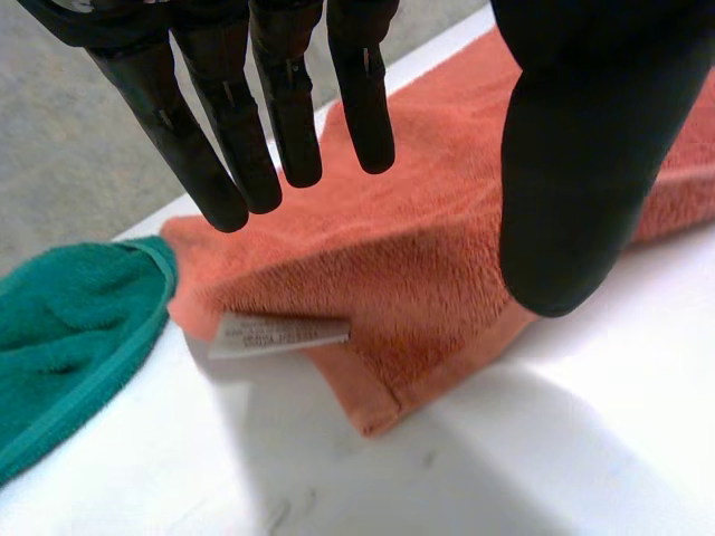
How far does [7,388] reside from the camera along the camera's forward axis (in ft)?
0.84

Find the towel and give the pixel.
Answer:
(423, 256)

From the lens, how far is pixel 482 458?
13.0 cm

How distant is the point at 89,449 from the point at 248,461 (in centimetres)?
10.4

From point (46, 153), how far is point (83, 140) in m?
0.04

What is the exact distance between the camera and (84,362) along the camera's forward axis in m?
0.27

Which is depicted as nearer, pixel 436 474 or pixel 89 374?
pixel 436 474

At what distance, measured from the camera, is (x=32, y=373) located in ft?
0.88

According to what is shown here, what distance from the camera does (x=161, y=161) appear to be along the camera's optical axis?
0.60m

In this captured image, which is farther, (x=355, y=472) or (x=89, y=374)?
(x=89, y=374)

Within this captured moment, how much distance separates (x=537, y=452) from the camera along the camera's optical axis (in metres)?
0.13

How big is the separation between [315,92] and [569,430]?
2.150 ft

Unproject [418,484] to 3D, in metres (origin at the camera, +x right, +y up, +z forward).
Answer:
(0.018, -0.064, 0.131)

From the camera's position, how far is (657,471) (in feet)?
0.37

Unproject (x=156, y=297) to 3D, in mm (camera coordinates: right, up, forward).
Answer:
(-138, -18, 300)

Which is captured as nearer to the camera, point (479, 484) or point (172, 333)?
point (479, 484)

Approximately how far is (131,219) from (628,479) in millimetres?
628

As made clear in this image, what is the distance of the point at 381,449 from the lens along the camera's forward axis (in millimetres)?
145
